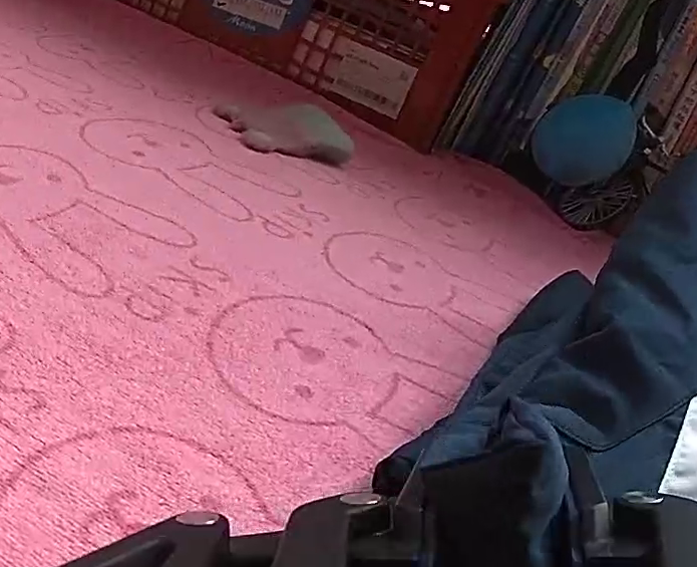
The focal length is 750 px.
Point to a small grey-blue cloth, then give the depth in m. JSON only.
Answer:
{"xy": [287, 129], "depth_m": 0.430}

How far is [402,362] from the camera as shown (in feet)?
0.85

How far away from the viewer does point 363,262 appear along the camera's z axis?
1.058ft

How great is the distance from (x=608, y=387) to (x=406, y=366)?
0.09 meters

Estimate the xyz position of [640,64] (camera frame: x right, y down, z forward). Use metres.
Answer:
(0.212, -0.165, 0.512)

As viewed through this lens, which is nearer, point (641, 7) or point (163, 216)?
point (163, 216)

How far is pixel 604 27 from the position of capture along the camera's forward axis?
1.699ft

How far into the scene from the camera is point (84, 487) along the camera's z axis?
155 millimetres

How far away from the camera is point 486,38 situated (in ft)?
1.74

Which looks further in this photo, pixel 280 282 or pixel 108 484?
pixel 280 282

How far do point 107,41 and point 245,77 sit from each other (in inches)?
4.18

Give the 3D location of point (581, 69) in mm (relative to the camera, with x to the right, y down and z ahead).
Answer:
(170, -162, 528)

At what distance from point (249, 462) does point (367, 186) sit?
0.26 m

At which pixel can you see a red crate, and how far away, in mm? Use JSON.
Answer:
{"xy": [307, 9], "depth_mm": 556}

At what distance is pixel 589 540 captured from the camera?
3.80 inches

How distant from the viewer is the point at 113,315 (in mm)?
217

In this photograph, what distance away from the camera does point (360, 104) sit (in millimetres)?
560

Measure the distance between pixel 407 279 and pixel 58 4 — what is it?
1.236 feet
